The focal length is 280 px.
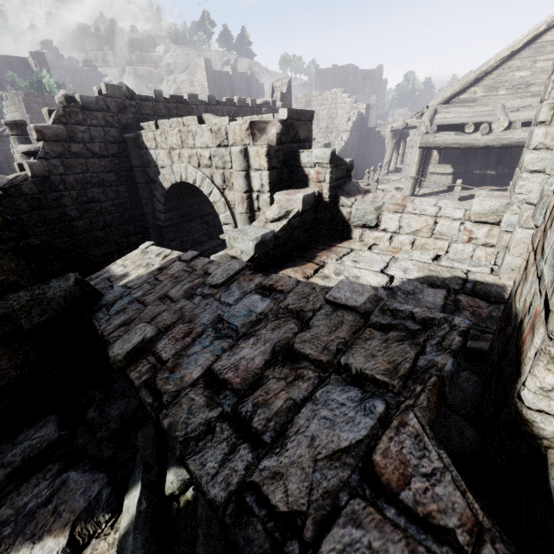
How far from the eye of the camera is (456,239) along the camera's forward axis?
5.63 m

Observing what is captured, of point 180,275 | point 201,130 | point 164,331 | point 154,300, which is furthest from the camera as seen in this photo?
point 201,130

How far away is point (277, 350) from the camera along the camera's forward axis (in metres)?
1.57

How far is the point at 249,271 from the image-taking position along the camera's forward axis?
98.7 inches

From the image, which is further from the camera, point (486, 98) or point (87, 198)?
point (486, 98)

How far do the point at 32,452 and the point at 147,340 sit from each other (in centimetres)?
172

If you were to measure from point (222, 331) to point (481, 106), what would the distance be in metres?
13.6

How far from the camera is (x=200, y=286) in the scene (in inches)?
102

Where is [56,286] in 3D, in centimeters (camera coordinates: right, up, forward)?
(-223, -10, 281)

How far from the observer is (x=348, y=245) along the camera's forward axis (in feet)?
21.8

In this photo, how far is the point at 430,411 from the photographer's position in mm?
1143

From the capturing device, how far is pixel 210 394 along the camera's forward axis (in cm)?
148

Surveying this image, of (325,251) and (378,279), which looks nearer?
(378,279)

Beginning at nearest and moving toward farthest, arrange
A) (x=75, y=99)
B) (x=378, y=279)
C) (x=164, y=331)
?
(x=164, y=331) < (x=378, y=279) < (x=75, y=99)

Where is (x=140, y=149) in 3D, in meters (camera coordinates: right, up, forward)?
(-4.28, 4.01, 8.70)

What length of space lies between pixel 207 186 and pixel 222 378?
6.86m

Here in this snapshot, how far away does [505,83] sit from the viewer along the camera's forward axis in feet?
33.3

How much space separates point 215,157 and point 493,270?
657cm

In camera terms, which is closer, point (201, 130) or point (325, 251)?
point (325, 251)

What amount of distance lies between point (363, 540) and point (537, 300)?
127 cm

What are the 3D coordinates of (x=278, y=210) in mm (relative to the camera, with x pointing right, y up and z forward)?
(28, 1429, 5977)

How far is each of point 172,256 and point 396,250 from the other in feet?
15.8

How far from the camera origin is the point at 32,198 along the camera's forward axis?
7152 mm
